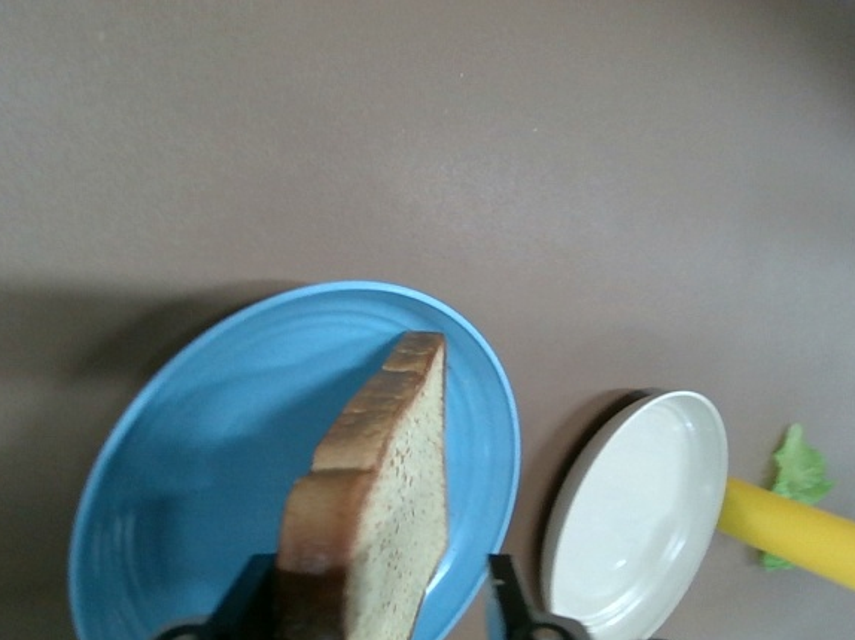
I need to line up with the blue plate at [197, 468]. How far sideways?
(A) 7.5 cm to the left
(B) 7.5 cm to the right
A
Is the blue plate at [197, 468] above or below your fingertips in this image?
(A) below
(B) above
B
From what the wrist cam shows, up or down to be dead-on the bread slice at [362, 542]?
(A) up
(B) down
A
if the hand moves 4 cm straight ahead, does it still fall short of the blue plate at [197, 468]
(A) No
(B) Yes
B
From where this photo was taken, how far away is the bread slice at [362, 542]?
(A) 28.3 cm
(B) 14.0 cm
B
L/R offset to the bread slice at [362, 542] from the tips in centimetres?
0.3 cm to the left
